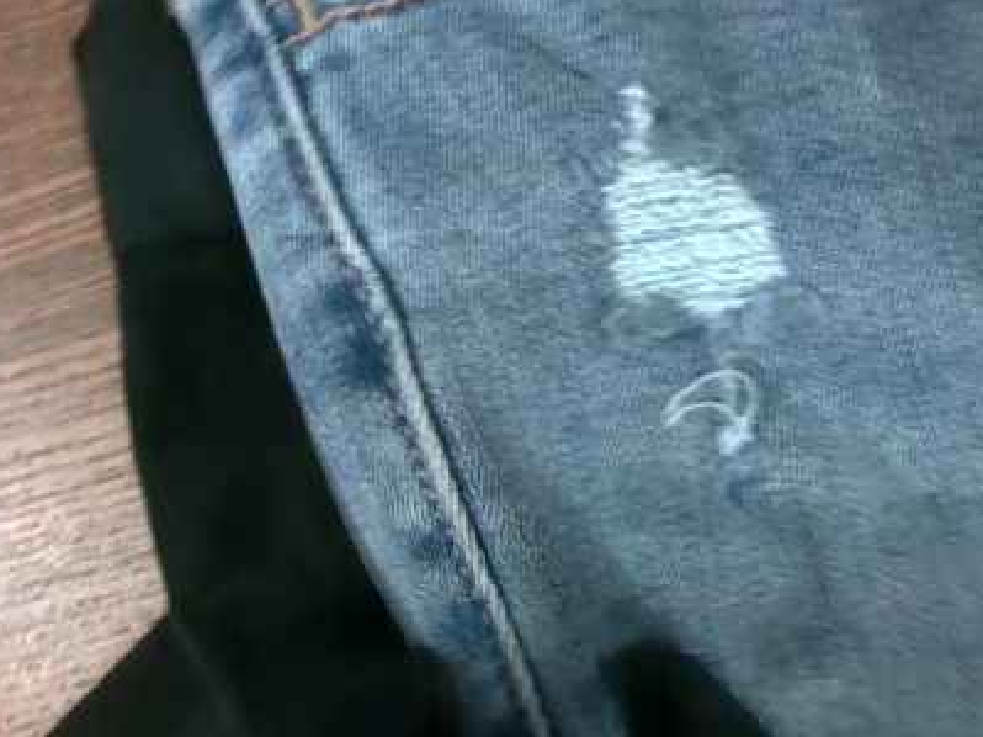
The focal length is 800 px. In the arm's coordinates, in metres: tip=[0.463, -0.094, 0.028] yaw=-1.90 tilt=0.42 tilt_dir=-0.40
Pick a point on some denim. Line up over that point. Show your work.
Denim: at (804, 262)
Going straight down, the gripper lands at: (551, 670)
Gap right in the image ≈ 0.030 m
Gap up in the image ≈ 0.051 m
Image right, in the arm's axes = (cos(yaw), sin(yaw)) = (cos(-1.90), sin(-1.90)) = (-0.323, -0.946)
Image up, in the arm's axes = (-sin(yaw), cos(yaw)) = (0.946, -0.323)
Move = gap right × image right + gap up × image up = 0.030 × (-0.323, -0.946) + 0.051 × (0.946, -0.323) = (0.039, -0.045) m
Goal = tip + move = (0.463, -0.094) + (0.039, -0.045) = (0.502, -0.139) m
Distance to move = √(0.039² + (-0.045)²) = 0.060 m
Lined up to begin with (within 0.02 m)? 0.060 ≥ 0.02, so no
